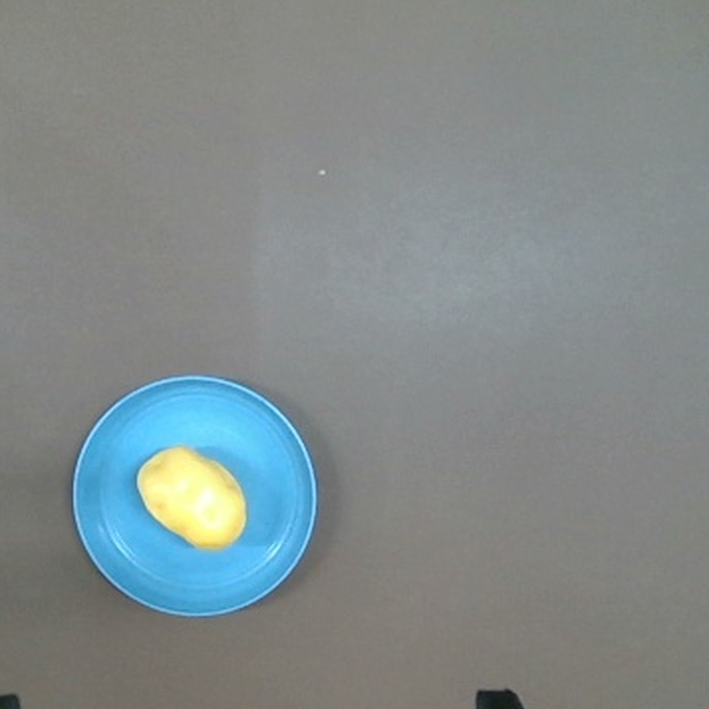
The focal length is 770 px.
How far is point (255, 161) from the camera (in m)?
0.61
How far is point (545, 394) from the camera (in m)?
0.63
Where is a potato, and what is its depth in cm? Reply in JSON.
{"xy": [189, 497], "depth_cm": 58.9}
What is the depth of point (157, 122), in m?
0.61
